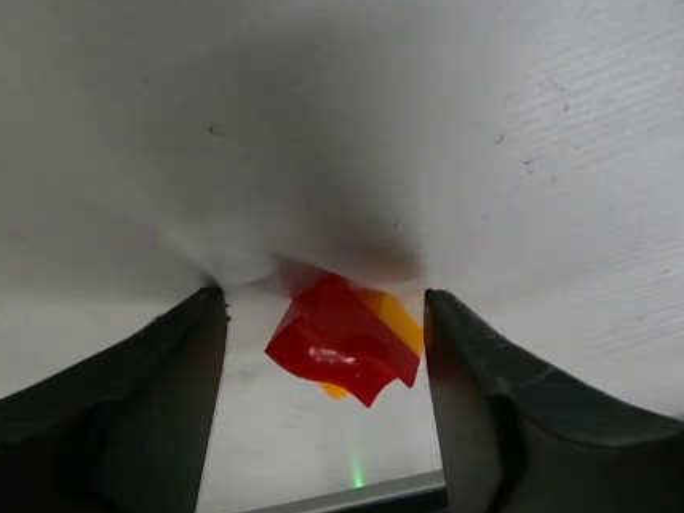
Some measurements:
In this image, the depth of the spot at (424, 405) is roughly 24 centimeters.
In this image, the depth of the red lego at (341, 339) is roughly 14 centimeters.
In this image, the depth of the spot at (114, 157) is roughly 11 centimeters.
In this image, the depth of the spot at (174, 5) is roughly 8 centimeters.
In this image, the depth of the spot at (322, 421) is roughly 24 centimeters.
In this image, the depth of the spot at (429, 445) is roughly 28 centimeters.
